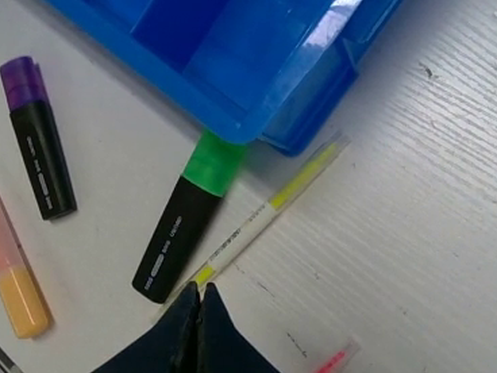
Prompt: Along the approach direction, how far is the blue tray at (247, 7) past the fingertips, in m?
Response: Around 0.195 m forward.

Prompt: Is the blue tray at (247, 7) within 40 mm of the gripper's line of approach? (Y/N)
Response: Y.

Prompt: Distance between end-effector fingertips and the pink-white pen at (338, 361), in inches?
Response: It measures 5.9 in.

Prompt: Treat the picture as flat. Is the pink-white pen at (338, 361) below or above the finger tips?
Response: The pink-white pen at (338, 361) appears below the finger tips in the picture.

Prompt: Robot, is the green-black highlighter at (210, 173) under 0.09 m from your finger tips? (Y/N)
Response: N.

